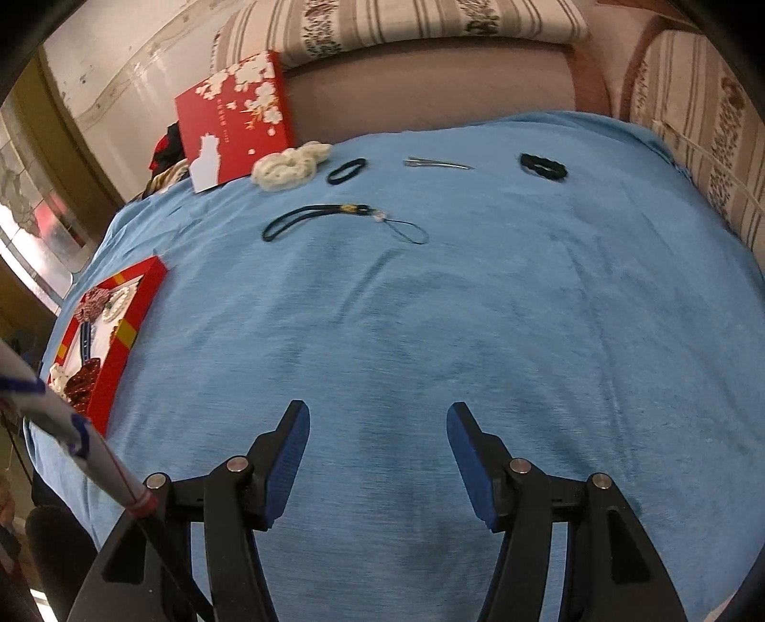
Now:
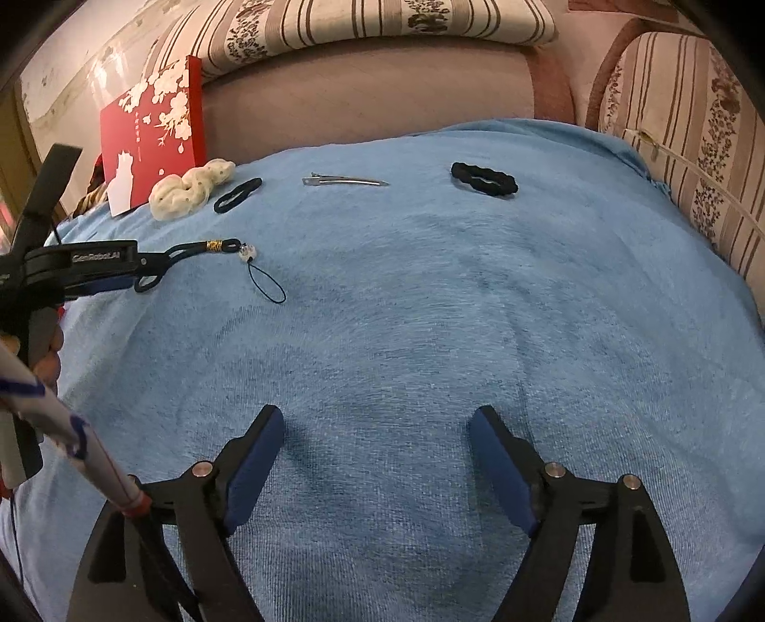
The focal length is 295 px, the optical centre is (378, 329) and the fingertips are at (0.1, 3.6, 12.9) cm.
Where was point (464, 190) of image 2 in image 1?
[530, 174]
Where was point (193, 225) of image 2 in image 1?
[310, 194]
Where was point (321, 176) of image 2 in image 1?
[417, 159]
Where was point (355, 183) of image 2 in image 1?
[447, 166]
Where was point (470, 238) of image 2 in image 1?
[541, 209]
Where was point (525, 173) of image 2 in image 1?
[573, 161]
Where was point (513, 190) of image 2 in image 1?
[564, 175]
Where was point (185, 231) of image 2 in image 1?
[304, 198]
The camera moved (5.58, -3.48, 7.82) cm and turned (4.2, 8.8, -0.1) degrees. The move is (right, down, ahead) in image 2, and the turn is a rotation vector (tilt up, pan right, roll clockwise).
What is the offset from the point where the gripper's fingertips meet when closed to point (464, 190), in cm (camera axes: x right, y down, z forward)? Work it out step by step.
Match in image 1: (530, 174)
Lens distortion: too large to triangulate
Depth ≈ 20.8 cm
Right of the camera ≈ 6.9 cm
Down from the camera ≈ -11.1 cm
Offset = (right, down, depth) − fingertips = (6.9, -11.1, 20.8) − (0.1, 3.6, 12.9) = (6.8, -14.7, 7.9) cm
Would closing now pinch that exact spot? no
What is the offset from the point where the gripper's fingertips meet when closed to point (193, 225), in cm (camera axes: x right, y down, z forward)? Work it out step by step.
Match in image 1: (310, 194)
Lens distortion: too large to triangulate
Depth ≈ 24.6 cm
Right of the camera ≈ -19.1 cm
Down from the camera ≈ -10.7 cm
Offset = (right, down, depth) − fingertips = (-19.1, -10.7, 24.6) − (0.1, 3.6, 12.9) = (-19.2, -14.3, 11.7) cm
Would closing now pinch that exact spot? no
